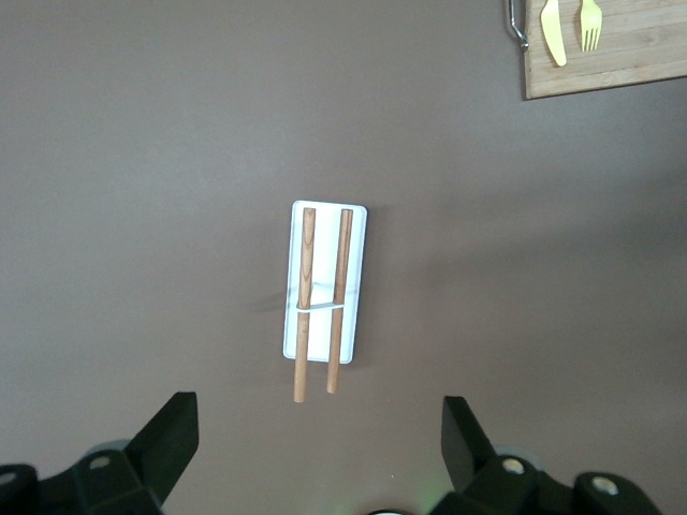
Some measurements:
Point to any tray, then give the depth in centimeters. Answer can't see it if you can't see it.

(324, 258), 57.9 cm

